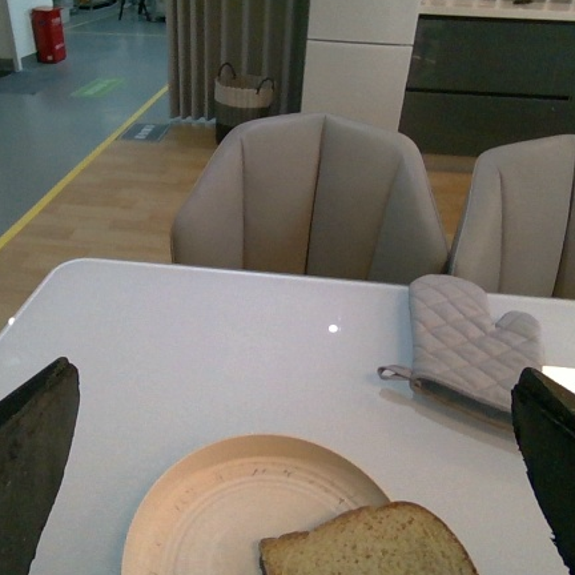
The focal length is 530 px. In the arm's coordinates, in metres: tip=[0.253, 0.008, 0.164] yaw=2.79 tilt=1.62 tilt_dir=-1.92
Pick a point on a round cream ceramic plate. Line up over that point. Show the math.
Round cream ceramic plate: pixel (246, 489)
Spot straight below the gripper: below the image
Gap right in the image ≈ 0.003 m
Gap up in the image ≈ 0.249 m
Image right, in the arm's axes = (cos(yaw), sin(yaw)) = (cos(2.79), sin(2.79)) = (-0.939, 0.344)
Image up, in the arm's axes = (-sin(yaw), cos(yaw)) = (-0.344, -0.939)
Move = gap right × image right + gap up × image up = 0.003 × (-0.939, 0.344) + 0.249 × (-0.344, -0.939) = (-0.088, -0.233) m
Goal = tip + move = (0.253, 0.008) + (-0.088, -0.233) = (0.165, -0.225) m
Length of the move = √((-0.088)² + (-0.233)²) = 0.249 m
Lined up before moving (within 0.02 m)? 0.249 ≥ 0.02, so no
